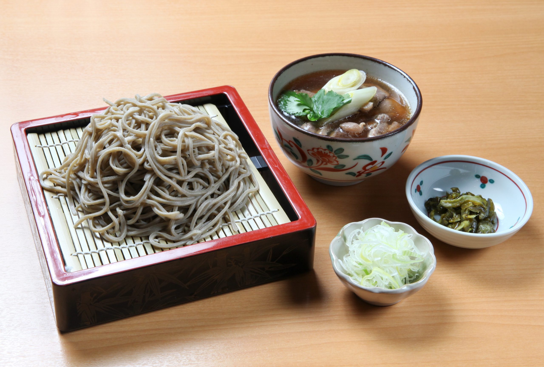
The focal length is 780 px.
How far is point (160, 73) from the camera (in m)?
0.83
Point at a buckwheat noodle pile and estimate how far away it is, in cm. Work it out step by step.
Position in the image: (154, 173)
Edge pixels: (43, 172), (252, 175)
Apparent size = √((252 − 43)² + (175 − 172)²) = 209 px
Actual size ≈ 16.2 cm
Depth = focal length × actual size / apparent size = 780 × 16.2 / 209 = 60.5 cm
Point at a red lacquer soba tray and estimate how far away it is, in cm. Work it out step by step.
Position in the image: (159, 266)
Edge pixels: (35, 242), (314, 220)
Apparent size = √((314 − 35)² + (242 − 220)²) = 280 px
Actual size ≈ 20.4 cm
Depth = focal length × actual size / apparent size = 780 × 20.4 / 280 = 56.8 cm
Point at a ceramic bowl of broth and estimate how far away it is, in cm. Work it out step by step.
Position in the image: (349, 132)
Edge pixels: (270, 114), (418, 118)
Apparent size = √((418 − 270)² + (118 − 114)²) = 148 px
Actual size ≈ 12.1 cm
Depth = focal length × actual size / apparent size = 780 × 12.1 / 148 = 63.8 cm
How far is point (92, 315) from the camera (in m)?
0.56
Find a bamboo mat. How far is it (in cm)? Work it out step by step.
Position in the image: (131, 247)
Edge pixels: (46, 202), (288, 219)
Apparent size = √((288 − 46)² + (219 − 202)²) = 243 px
Actual size ≈ 18.7 cm
Depth = focal length × actual size / apparent size = 780 × 18.7 / 243 = 60.0 cm
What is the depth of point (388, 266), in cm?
55.7
